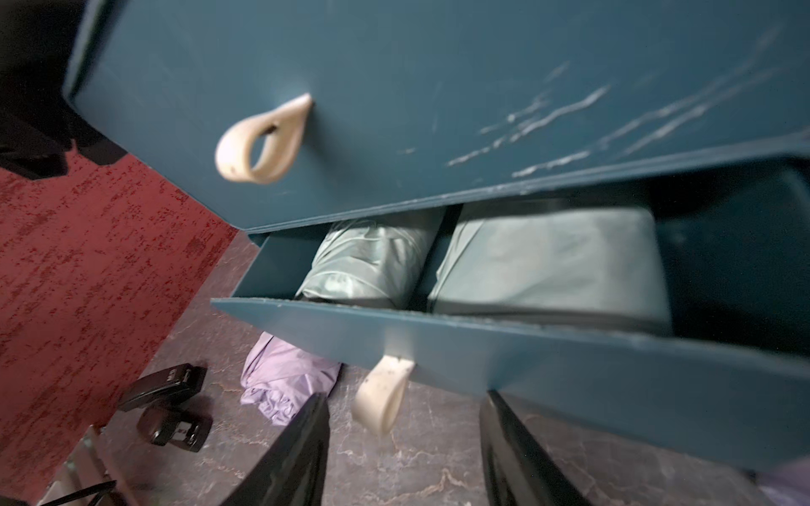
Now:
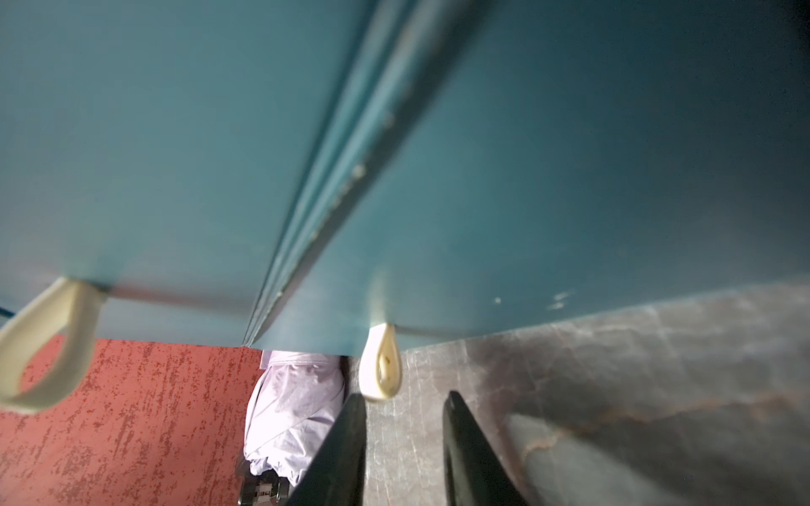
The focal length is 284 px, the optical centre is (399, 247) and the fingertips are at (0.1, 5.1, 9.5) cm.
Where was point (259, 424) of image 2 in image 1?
[277, 362]
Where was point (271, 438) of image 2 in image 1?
[287, 376]
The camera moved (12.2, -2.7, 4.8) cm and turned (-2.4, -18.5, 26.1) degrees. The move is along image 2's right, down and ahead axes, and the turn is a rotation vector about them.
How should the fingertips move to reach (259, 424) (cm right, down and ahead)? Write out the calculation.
Match in image 1: (277, 362)
Lens distortion: small
Without the rotation = (277, 362) rotated by (2.4, 18.5, -26.1) degrees = (428, 362)
Shift in x = 428 − 259 = 169 px
Pixels from centre = 428 − 399 = 29 px
Depth = (focal length × move right − pixels from centre × move ahead) ÷ shift = (284 × 12.2 − 29 × 4.8) ÷ 169 = (3464.8 − 139.2) ÷ 169 = 3325.6 ÷ 169 = 19.7 cm
Right of the camera ≈ -9.7 cm
Down from the camera ≈ 11.5 cm
From the fingertips = (right, down, depth) − fingertips = (-9.7, 11.5, 19.7) − (0.1, 5.1, 9.5) = (-9.8, 6.4, 10.2) cm
Between the fingers? no
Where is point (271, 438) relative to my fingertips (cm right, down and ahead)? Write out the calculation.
Match in image 1: (287, 376)
Lens distortion: small
Without the rotation = (287, 376) rotated by (2.4, 18.5, -26.1) degrees = (442, 372)
Shift in x = 442 − 271 = 171 px
Pixels from centre = 442 − 399 = 43 px
Depth = (focal length × move right − pixels from centre × move ahead) ÷ shift = (284 × 12.2 − 43 × 4.8) ÷ 171 = (3464.8 − 206.4) ÷ 171 = 3258.4 ÷ 171 = 19.1 cm
Right of the camera ≈ -8.6 cm
Down from the camera ≈ 12.0 cm
From the fingertips = (right, down, depth) − fingertips = (-8.6, 12.0, 19.1) − (0.1, 5.1, 9.5) = (-8.7, 6.9, 9.6) cm
Between the fingers? no
